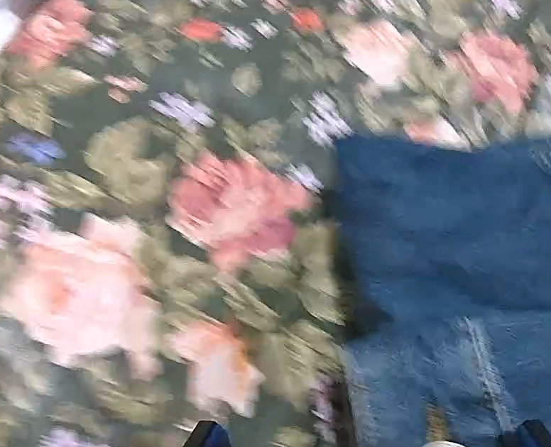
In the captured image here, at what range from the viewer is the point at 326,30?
0.807ft

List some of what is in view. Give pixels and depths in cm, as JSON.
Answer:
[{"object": "floral bedspread", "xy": [143, 211], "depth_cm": 17.3}]

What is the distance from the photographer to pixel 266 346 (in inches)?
6.50

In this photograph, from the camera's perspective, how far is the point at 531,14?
0.227 metres

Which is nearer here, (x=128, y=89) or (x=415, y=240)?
(x=415, y=240)

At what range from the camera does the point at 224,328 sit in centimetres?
16.2

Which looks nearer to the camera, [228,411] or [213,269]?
[228,411]

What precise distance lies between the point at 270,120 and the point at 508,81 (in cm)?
13.7

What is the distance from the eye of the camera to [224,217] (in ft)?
0.621

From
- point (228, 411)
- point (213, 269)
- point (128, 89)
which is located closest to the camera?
point (228, 411)

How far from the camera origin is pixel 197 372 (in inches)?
5.81

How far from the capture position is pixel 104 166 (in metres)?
0.177

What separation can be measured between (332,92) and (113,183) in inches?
4.91

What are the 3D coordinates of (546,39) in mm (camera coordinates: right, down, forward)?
(159, -127, 221)

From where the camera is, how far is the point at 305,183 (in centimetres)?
21.0

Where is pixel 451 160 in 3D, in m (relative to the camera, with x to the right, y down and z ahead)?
(0.071, -0.028, 0.168)

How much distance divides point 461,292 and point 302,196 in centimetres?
9.0

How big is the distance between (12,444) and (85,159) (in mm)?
115
